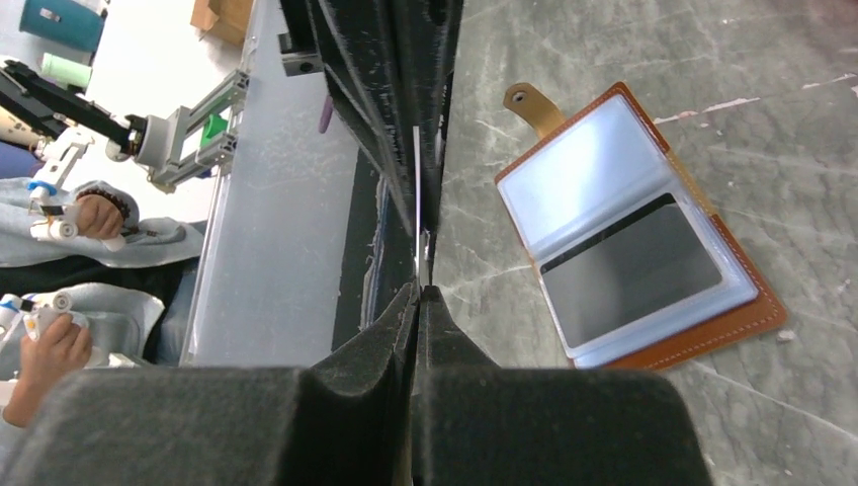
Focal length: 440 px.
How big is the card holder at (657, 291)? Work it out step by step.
Actual span: about 15.5 cm
Edge pixels: (583, 110), (687, 358)
Span in pixels = sqrt((687 - 583)^2 + (358 - 110)^2) = 269 px
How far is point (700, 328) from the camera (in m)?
0.207
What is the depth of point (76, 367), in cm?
77.3
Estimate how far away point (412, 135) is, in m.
0.158
